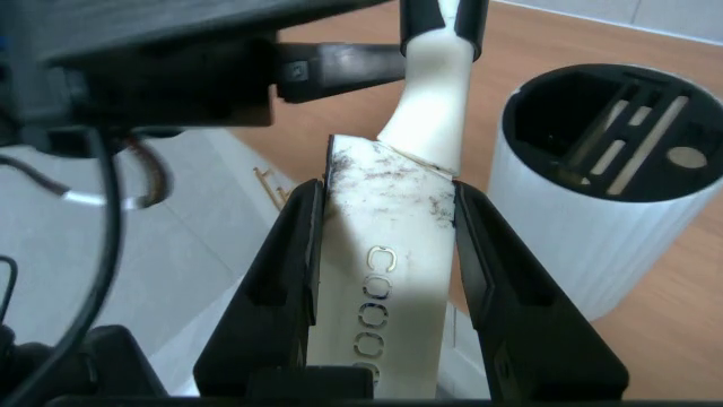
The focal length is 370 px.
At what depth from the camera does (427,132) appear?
165 mm

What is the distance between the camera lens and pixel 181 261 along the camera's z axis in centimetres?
113.7

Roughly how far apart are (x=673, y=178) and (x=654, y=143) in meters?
0.030

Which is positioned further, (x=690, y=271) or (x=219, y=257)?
(x=219, y=257)

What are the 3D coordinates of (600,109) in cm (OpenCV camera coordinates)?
(18.9, -7.3, 28.8)

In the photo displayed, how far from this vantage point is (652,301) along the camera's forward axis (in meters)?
0.349

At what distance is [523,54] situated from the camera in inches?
25.46

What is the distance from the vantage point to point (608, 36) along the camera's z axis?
634 millimetres

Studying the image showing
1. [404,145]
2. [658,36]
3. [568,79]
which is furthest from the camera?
[658,36]

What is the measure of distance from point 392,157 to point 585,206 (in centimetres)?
14.7

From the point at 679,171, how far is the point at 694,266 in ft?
0.676

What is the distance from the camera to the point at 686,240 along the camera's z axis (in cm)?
37.8

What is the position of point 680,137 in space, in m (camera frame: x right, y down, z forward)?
(0.211, -0.043, 0.241)

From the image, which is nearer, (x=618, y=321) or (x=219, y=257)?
(x=618, y=321)

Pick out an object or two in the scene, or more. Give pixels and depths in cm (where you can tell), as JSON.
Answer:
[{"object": "holder", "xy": [588, 254], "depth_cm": 26.5}, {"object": "spatula", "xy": [390, 226]}]

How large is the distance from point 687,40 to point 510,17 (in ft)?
0.959

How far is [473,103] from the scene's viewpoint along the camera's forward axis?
0.581 meters

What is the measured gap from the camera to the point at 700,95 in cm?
25.2
